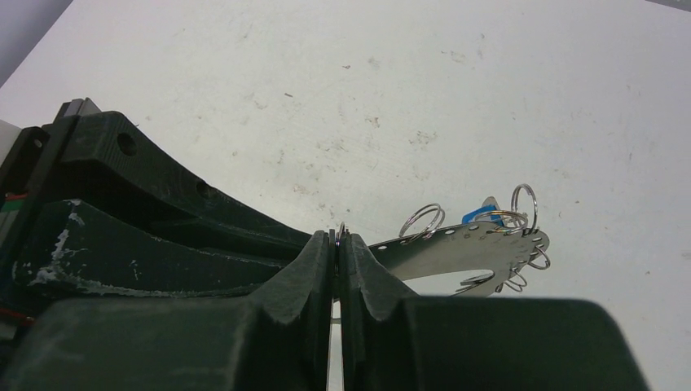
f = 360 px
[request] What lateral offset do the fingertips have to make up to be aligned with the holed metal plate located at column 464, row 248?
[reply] 0.060 metres right
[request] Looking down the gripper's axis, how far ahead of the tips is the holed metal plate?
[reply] 0.005 metres
